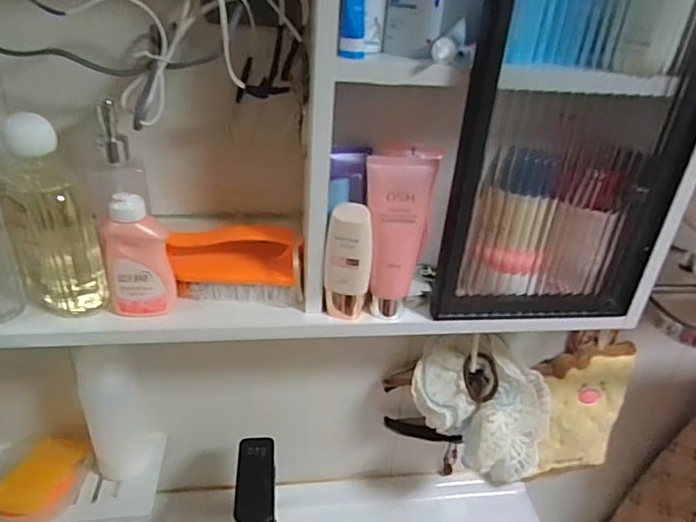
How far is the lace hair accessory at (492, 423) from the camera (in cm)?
61.5
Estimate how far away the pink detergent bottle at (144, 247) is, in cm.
44.6
